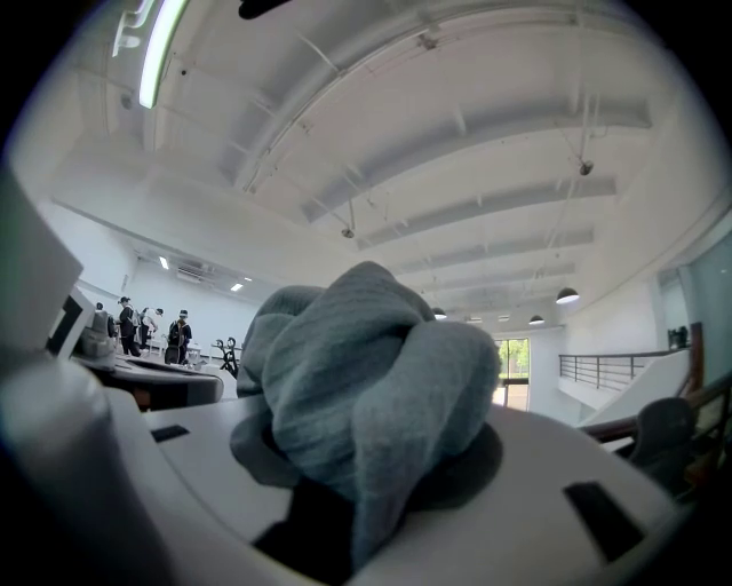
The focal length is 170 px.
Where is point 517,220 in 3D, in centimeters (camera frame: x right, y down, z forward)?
(301.4, -151.8, 266.8)

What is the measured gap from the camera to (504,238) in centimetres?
329.1

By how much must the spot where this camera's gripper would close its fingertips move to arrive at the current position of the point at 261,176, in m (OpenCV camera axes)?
(-1.452, -1.687, 1.771)

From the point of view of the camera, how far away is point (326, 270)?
3.402 m

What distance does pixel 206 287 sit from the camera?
4.519 metres

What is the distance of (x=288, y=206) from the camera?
106.66 inches

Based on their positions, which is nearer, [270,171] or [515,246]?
[270,171]

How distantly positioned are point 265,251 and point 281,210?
2.682 ft

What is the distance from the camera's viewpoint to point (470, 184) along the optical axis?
2.258 meters

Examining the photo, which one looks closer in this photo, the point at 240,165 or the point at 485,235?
the point at 240,165

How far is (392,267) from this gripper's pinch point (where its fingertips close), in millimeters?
5174

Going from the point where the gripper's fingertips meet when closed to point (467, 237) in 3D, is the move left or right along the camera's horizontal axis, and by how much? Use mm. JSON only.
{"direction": "right", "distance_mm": 2279}

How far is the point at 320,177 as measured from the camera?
2.284 m

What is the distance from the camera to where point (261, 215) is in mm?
2332

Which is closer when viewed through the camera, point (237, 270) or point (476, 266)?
point (237, 270)

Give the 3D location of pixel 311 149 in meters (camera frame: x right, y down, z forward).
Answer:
(-0.732, -1.914, 1.804)

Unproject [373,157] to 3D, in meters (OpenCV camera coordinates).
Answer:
(0.078, -1.860, 1.959)

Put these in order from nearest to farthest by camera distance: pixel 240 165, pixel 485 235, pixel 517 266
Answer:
1. pixel 240 165
2. pixel 485 235
3. pixel 517 266

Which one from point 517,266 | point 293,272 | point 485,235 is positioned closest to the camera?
point 293,272

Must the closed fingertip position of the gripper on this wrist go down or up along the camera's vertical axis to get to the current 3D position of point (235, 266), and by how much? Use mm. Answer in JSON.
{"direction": "up", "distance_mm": 459}

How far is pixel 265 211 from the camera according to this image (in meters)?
2.383

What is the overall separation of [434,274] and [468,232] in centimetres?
172.5

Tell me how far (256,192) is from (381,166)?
6.229 feet

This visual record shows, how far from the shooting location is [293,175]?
220.4cm

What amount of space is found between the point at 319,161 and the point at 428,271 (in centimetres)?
389.4

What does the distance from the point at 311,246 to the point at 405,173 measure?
2.068 meters

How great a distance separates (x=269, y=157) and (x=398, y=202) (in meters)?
2.144
